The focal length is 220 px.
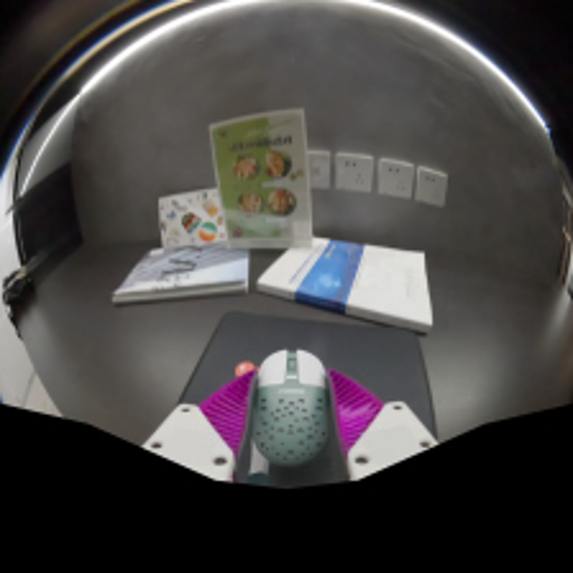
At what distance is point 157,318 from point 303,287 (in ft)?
0.842

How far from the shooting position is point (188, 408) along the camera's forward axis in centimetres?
9.1

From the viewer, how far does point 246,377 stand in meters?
0.135

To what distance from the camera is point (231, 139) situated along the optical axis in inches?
15.21

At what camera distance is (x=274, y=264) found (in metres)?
0.431

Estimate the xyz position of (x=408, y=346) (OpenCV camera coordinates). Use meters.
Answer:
(0.169, 0.085, 0.272)

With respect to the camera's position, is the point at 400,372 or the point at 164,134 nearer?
the point at 400,372

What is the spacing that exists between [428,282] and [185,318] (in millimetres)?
471

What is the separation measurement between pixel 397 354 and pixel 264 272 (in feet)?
0.957

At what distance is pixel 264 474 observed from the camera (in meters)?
0.146

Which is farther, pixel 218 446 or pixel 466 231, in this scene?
pixel 466 231

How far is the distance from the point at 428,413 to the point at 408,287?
0.225 metres

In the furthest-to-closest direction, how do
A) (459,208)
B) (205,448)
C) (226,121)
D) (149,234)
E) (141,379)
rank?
(149,234)
(459,208)
(226,121)
(141,379)
(205,448)

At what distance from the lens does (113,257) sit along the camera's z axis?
56.8 centimetres

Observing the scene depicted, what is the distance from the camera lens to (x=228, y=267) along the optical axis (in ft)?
1.472

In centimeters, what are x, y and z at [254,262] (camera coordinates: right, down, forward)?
(-7.1, -5.2, 48.4)

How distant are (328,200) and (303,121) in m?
0.202

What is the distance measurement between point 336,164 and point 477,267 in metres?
0.485

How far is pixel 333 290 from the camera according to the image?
1.166 ft

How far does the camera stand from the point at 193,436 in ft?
0.230

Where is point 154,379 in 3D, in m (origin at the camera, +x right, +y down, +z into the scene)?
(-0.174, 0.123, 0.237)

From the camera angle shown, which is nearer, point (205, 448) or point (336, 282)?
point (205, 448)

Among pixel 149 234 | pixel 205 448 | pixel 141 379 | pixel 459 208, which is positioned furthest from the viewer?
pixel 149 234
